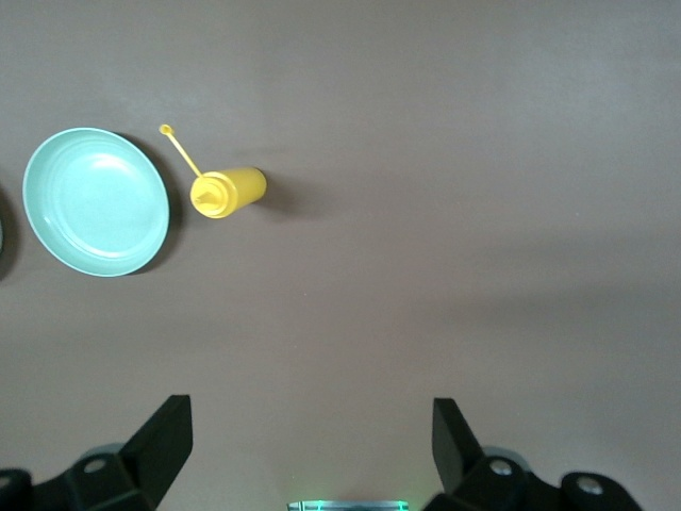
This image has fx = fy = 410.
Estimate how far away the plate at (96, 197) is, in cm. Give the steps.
Physical span: about 20.0 cm
Edges: (39, 146), (152, 258)
Span in the image = sqrt((152 - 39)^2 + (258 - 146)^2) = 159 px
Distance = focal length * physical span / span in the image = 410 * 20.0 / 159 = 51.6 cm
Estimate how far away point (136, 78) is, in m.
0.527
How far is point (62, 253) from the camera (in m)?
0.567
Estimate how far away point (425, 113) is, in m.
0.520
